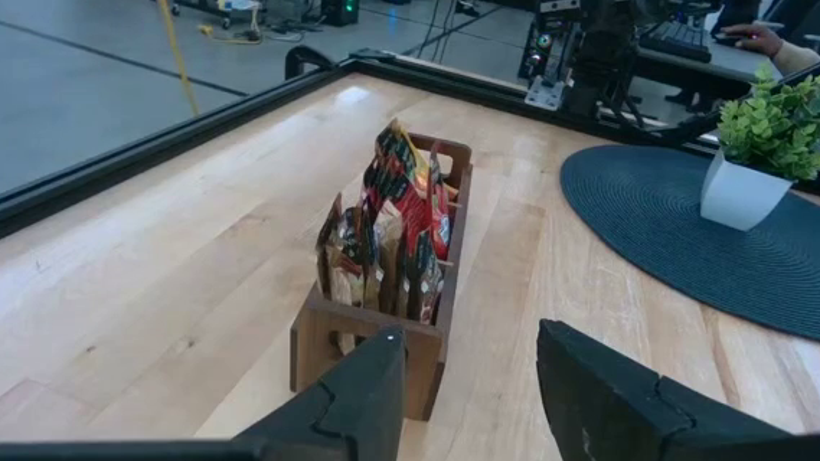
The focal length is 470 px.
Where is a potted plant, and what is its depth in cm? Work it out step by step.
Location: (781, 126)
Edges: (746, 100), (819, 172)
Size in the image = √((819 - 746)² + (172 - 100)²) = 103 px
True size ≈ 9.6 cm
Distance from the camera = focal length × true size / size in the image = 470 × 9.6 / 103 = 43.8 cm
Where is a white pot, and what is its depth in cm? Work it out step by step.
Location: (742, 192)
Edges: (727, 225), (752, 170)
Size in the image = √((752 - 727)² + (225 - 170)²) = 60 px
True size ≈ 6.5 cm
Distance from the camera = focal length × true size / size in the image = 470 × 6.5 / 60 = 50.9 cm
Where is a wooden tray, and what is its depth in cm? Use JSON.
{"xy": [326, 317], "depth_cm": 22.4}
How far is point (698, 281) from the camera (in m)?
0.408
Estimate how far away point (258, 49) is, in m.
3.589
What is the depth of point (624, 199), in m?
0.519
